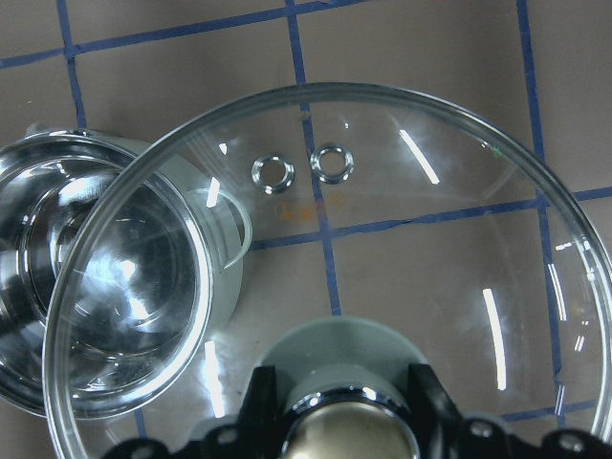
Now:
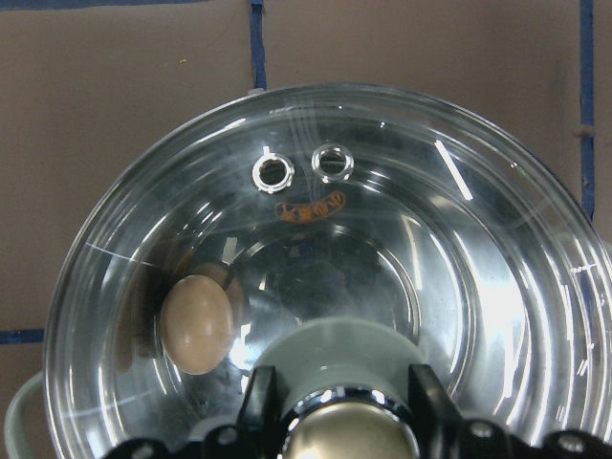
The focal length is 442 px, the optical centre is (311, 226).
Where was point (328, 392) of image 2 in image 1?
moved
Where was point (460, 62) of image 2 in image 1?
[211, 80]
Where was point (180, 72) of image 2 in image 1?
[29, 110]
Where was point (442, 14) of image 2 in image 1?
[193, 48]
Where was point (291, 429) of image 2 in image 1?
moved
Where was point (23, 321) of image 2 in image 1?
out of view
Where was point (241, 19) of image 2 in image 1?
[62, 70]
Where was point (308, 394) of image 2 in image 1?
moved
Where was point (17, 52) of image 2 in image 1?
out of view
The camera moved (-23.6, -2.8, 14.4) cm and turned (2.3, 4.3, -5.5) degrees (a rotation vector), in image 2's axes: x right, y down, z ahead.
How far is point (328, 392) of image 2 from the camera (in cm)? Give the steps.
Same point in image 1: it moved, so can't triangulate
Depth by eye ≈ 13.0 cm
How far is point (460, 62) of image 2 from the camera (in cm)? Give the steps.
Same point in image 1: (211, 80)
Lens distortion: small
Without the rotation = (211, 80) rotated by (-2.3, -4.3, 5.5) degrees = (191, 86)
Disparity in x = 191 − 460 = -269 px
Pixels from centre = 191 − 311 = -120 px
Depth = (focal length × move right − pixels from centre × move ahead) ÷ disparity = (442 × (-23.6) − (-120) × 14.4) ÷ (-269) = (-10431.2 − (-1728)) ÷ (-269) = -8703.2 ÷ (-269) = 32.4 cm
